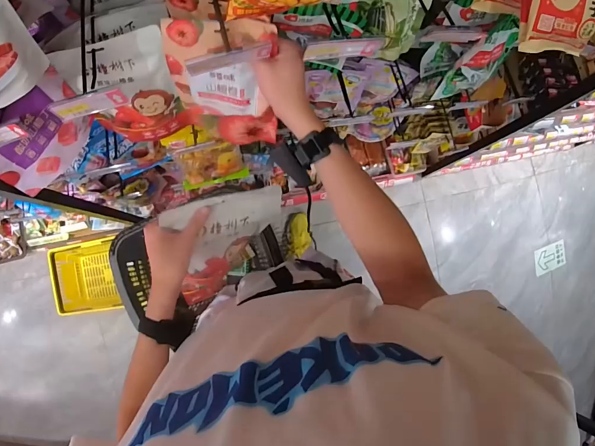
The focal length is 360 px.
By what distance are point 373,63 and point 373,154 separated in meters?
0.694

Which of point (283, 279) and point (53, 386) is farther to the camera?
point (53, 386)

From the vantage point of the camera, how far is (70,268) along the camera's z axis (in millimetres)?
1351

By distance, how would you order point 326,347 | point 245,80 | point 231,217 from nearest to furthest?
point 326,347 < point 245,80 < point 231,217

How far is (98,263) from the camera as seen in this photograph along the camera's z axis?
1477 mm

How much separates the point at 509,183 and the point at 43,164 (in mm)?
1974

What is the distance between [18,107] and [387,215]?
54.0cm

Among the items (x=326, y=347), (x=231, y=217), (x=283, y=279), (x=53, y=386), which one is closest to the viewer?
(x=326, y=347)

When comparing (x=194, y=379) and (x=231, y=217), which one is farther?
(x=231, y=217)

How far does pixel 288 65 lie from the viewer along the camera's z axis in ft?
1.432

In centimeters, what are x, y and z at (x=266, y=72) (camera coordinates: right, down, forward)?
(-3.3, -19.0, 43.4)

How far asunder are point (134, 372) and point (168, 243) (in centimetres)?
19.3

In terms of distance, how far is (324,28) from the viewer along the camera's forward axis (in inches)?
19.32

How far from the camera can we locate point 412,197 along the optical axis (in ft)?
5.378

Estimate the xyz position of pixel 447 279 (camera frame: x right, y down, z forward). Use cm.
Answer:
(74.9, 26.9, 166.8)

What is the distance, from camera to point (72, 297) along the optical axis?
1.311 meters

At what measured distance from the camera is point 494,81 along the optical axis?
80.8 centimetres

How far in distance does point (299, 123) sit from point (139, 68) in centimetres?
25.0

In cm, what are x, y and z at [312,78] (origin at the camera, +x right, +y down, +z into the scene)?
(4.4, -31.8, 76.8)

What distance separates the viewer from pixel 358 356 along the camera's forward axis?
275mm

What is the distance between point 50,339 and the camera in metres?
1.410

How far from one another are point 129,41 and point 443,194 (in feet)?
5.104

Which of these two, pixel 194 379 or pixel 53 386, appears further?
pixel 53 386
